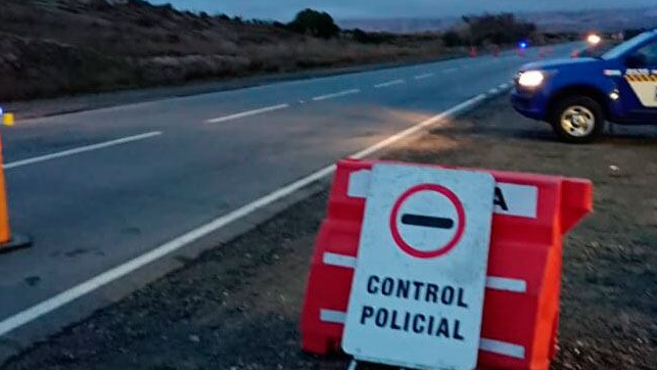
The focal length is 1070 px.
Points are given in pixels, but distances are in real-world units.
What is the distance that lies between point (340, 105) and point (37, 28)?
22948 millimetres

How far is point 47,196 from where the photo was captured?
10.4 meters

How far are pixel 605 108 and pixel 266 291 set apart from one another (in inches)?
400

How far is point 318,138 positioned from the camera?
16.2 meters

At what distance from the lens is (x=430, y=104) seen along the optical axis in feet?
77.7

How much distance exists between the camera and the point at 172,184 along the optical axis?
11.4m

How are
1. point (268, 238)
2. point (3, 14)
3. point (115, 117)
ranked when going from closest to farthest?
point (268, 238)
point (115, 117)
point (3, 14)

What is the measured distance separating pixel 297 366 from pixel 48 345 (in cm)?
138

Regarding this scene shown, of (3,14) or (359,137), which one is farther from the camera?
(3,14)

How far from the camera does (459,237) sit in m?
5.11

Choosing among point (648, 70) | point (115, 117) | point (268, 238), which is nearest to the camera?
point (268, 238)

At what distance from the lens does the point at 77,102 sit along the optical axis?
23000 mm

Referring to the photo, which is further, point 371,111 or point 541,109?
point 371,111

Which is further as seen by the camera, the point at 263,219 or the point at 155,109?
the point at 155,109

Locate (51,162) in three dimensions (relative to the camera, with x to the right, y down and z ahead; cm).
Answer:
(-333, -28, 1277)

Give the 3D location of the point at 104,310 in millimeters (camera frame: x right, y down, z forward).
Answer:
(-1351, 756, 6424)

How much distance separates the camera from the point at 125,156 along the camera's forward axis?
13419 mm

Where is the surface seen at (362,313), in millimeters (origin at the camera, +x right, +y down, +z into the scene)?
(164, 624, 5207)

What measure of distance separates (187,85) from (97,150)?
54.6ft

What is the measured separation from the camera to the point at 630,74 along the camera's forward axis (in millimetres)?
15589

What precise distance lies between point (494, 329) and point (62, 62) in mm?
25054

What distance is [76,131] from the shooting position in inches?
650

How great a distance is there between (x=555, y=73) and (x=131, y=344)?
11.5 m
